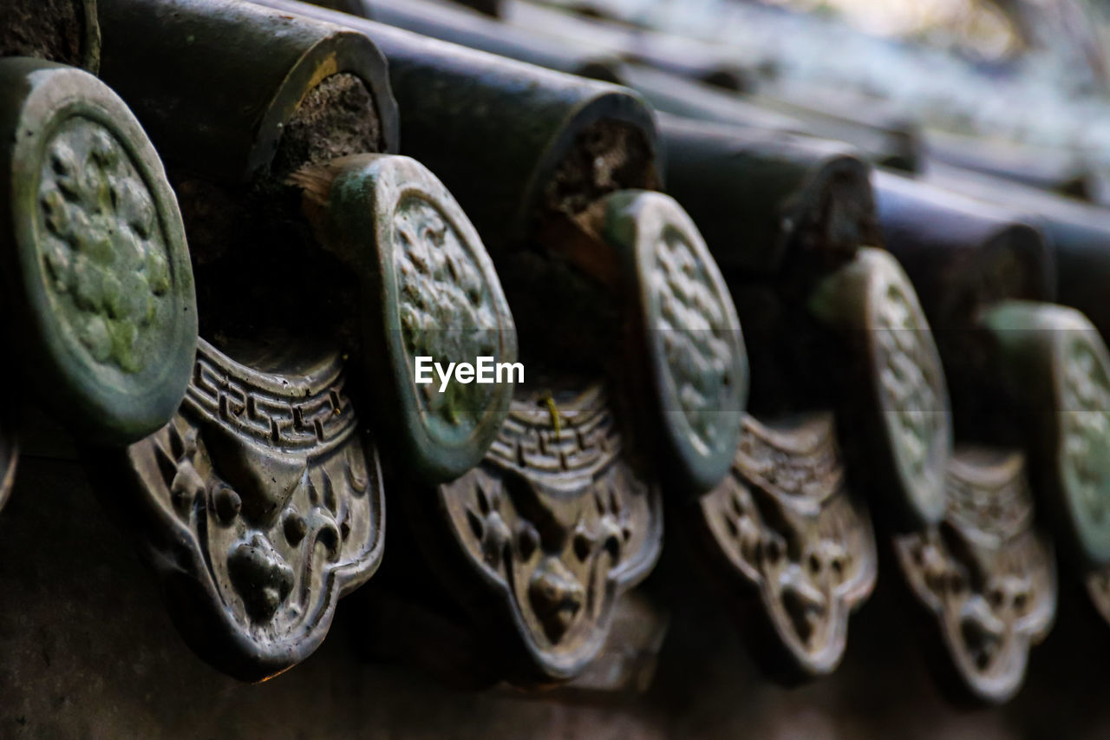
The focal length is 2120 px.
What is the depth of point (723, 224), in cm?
117.0
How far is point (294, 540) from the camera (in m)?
0.80
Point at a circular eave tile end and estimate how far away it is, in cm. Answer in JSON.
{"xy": [427, 310], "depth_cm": 86.2}
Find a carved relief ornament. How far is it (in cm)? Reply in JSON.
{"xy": [258, 507], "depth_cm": 77.8}
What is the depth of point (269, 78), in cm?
85.2
